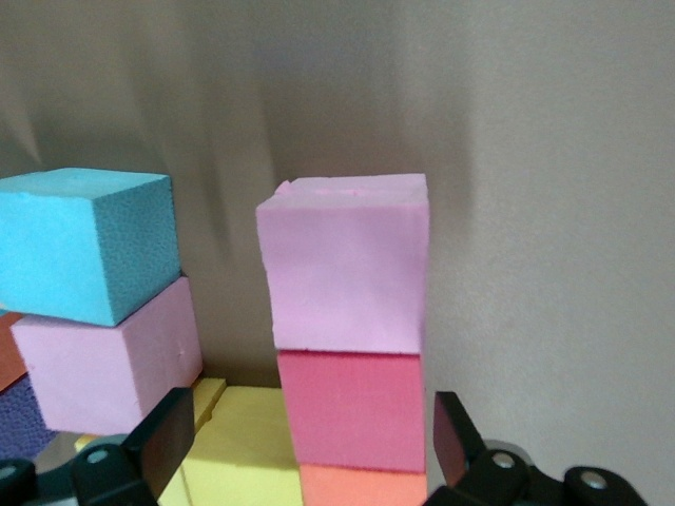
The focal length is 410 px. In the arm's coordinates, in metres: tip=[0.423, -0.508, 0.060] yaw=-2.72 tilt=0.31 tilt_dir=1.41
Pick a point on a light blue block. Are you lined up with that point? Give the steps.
Light blue block: at (90, 245)
Spot straight below the gripper: (318, 401)
Offset right in the image ≈ -0.095 m
Offset up in the image ≈ 0.064 m
Image right, in the arm's axes = (cos(yaw), sin(yaw)) = (cos(-2.72), sin(-2.72)) = (-0.912, -0.409)
Image up, in the arm's axes = (-sin(yaw), cos(yaw)) = (0.409, -0.912)
Move = offset right · image right + offset up · image up = -0.095 · (-0.912, -0.409) + 0.064 · (0.409, -0.912) = (0.113, -0.020) m
New position = tip + move = (0.423, -0.508) + (0.113, -0.020) = (0.536, -0.528) m
Distance to move = √(0.113² + (-0.020)²) = 0.115 m
Lined up (within 0.02 m)? 0.115 ≥ 0.02, so no
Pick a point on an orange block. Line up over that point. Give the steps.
Orange block: at (327, 485)
Spot straight below the gripper: (318, 401)
Offset right in the image ≈ 0.002 m
Offset up in the image ≈ -0.050 m
Image right, in the arm's axes = (cos(yaw), sin(yaw)) = (cos(-2.72), sin(-2.72)) = (-0.912, -0.409)
Image up, in the arm's axes = (-sin(yaw), cos(yaw)) = (0.409, -0.912)
Move = offset right · image right + offset up · image up = 0.002 · (-0.912, -0.409) + (-0.050) · (0.409, -0.912) = (-0.022, 0.045) m
New position = tip + move = (0.423, -0.508) + (-0.022, 0.045) = (0.401, -0.463) m
Distance to move = √((-0.022)² + 0.045²) = 0.050 m
Already lined up (within 0.02 m)? 0.050 ≥ 0.02, so no
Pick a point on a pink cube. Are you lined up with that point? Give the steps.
Pink cube: at (354, 405)
Spot straight below the gripper: (318, 401)
Offset right in the image ≈ 0.015 m
Offset up in the image ≈ 0.000 m
Image right, in the arm's axes = (cos(yaw), sin(yaw)) = (cos(-2.72), sin(-2.72)) = (-0.912, -0.409)
Image up, in the arm's axes = (-sin(yaw), cos(yaw)) = (0.409, -0.912)
Move = offset right · image right + offset up · image up = 0.015 · (-0.912, -0.409) + 0.000 · (0.409, -0.912) = (-0.014, -0.006) m
New position = tip + move = (0.423, -0.508) + (-0.014, -0.006) = (0.409, -0.514) m
Distance to move = √((-0.014)² + (-0.006)²) = 0.015 m
Lined up (within 0.02 m)? 0.015 < 0.02, so yes
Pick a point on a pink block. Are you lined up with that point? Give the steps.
Pink block: at (99, 378)
Spot straight below the gripper: (318, 401)
Offset right in the image ≈ -0.109 m
Offset up in the image ≈ -0.005 m (measured in the arm's xy plane; from this camera angle, the point appears above the landing spot)
Image right, in the arm's axes = (cos(yaw), sin(yaw)) = (cos(-2.72), sin(-2.72)) = (-0.912, -0.409)
Image up, in the arm's axes = (-sin(yaw), cos(yaw)) = (0.409, -0.912)
Move = offset right · image right + offset up · image up = -0.109 · (-0.912, -0.409) + (-0.005) · (0.409, -0.912) = (0.097, 0.049) m
New position = tip + move = (0.423, -0.508) + (0.097, 0.049) = (0.520, -0.459) m
Distance to move = √(0.097² + 0.049²) = 0.109 m
Lined up (within 0.02 m)? 0.109 ≥ 0.02, so no
